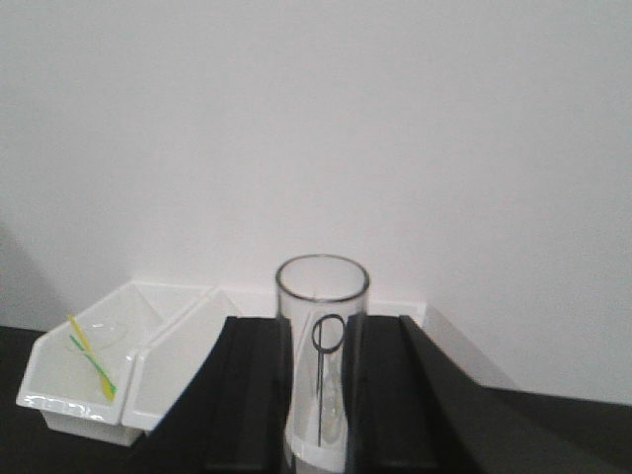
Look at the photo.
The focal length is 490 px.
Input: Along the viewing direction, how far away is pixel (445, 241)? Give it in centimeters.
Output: Roughly 61.0 centimeters.
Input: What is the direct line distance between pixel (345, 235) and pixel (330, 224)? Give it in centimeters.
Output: Roughly 2.5 centimeters.
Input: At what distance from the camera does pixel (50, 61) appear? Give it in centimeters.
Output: Roughly 71.2 centimeters.
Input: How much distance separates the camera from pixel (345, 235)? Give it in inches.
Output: Roughly 25.6 inches.
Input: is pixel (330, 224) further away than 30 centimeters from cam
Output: Yes.
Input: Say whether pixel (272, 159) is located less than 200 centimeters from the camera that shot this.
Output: Yes.
